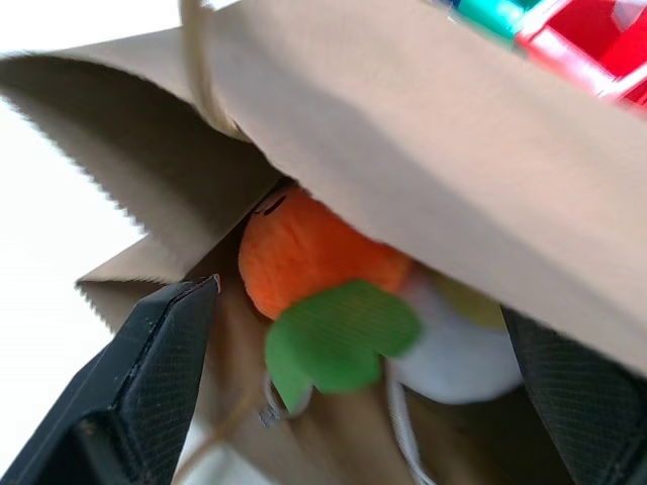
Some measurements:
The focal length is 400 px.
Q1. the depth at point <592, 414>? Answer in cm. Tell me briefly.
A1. The camera sees point <592, 414> at a depth of 6.6 cm.

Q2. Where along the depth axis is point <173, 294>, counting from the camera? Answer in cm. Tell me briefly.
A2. The range from the camera to point <173, 294> is 8.1 cm.

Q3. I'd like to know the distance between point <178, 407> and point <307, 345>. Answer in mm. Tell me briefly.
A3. From point <178, 407> to point <307, 345> it is 53 mm.

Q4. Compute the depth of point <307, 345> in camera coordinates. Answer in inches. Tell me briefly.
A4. From the lens, point <307, 345> is about 4.8 in away.

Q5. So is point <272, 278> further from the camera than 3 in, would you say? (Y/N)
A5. Y.

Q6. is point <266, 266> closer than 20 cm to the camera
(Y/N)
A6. Y.

